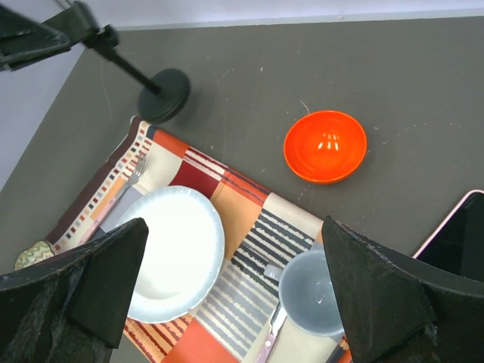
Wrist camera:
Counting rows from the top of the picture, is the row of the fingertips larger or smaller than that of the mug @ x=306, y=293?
Smaller.

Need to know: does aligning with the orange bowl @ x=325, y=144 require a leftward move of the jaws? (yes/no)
No

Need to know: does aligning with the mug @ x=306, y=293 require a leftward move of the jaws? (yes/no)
No

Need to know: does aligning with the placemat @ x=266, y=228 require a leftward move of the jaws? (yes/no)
No

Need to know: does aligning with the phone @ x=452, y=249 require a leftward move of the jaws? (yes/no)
No

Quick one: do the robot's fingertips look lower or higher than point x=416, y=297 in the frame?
Higher.

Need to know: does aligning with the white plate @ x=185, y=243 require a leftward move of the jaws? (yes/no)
Yes

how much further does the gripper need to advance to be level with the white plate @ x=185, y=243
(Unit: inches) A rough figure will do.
About 6 in.

